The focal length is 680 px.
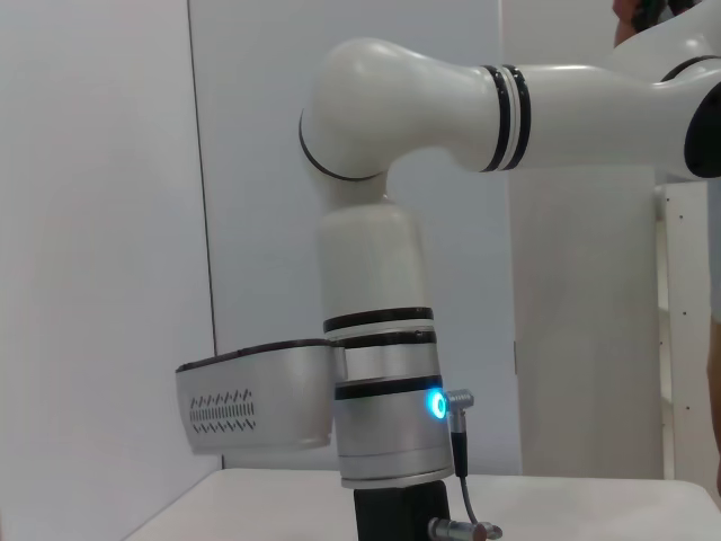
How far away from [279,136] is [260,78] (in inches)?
3.11

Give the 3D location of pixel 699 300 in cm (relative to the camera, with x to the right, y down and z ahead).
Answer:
(85.9, 6.6, 172.3)

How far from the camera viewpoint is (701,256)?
5.617ft

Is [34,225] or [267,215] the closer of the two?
[34,225]

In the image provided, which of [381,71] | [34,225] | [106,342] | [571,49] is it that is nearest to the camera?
[381,71]

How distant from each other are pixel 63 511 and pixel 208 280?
0.366 meters

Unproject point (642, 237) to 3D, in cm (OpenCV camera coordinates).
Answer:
(77.0, -9.8, 184.1)

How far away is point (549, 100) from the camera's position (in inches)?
16.97

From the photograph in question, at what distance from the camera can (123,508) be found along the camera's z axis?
706 mm

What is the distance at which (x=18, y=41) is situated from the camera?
58.5 cm

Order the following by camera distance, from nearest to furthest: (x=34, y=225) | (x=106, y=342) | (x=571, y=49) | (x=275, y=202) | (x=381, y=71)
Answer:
(x=381, y=71), (x=34, y=225), (x=106, y=342), (x=275, y=202), (x=571, y=49)

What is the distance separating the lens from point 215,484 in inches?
33.75

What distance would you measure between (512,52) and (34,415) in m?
1.599

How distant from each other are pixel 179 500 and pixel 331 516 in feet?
0.638

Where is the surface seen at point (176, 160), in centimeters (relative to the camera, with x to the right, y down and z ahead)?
(-21.7, -13.9, 84.5)

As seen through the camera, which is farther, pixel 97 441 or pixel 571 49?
pixel 571 49

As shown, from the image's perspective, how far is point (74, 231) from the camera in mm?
647

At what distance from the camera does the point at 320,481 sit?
0.847m

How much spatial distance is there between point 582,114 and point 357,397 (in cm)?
22.6

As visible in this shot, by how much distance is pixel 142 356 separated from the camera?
750 mm

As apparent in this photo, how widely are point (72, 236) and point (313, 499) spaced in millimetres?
392

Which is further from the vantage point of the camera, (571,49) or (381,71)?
(571,49)

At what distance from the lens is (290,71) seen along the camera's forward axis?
34.95 inches
